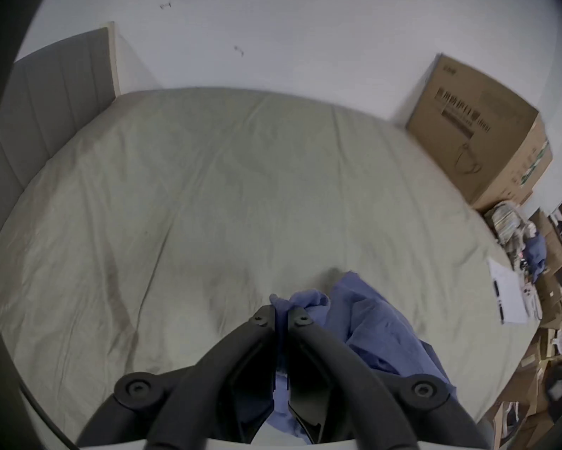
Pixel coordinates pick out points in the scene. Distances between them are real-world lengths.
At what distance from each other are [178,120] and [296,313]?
0.581 m

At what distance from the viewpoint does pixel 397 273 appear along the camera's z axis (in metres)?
0.301

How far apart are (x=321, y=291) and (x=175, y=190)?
288 mm

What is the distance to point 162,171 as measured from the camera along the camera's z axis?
33.8cm

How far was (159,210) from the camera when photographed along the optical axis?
28.6 cm

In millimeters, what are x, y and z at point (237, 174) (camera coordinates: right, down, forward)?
(-83, -95, 368)

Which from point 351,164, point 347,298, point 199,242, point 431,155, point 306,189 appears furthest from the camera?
point 431,155

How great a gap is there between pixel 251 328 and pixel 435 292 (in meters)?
0.374

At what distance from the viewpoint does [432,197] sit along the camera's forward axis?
486 millimetres

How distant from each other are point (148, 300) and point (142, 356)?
0.235 feet

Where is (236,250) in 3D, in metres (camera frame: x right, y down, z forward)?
(-0.062, 0.036, 0.274)

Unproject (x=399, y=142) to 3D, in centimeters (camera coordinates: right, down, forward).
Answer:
(49.2, -33.7, 69.1)

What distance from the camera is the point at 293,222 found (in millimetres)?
324

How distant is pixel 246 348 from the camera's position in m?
0.068

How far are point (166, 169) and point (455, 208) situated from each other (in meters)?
0.811

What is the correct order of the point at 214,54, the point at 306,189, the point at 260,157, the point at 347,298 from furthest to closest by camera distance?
the point at 214,54 → the point at 260,157 → the point at 306,189 → the point at 347,298

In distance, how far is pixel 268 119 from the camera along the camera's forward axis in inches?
21.48

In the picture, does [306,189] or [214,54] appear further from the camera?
[214,54]

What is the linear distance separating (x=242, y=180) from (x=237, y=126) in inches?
8.88

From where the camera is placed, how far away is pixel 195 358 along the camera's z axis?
0.180m

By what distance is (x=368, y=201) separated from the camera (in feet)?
1.305

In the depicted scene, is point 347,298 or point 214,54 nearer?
point 347,298
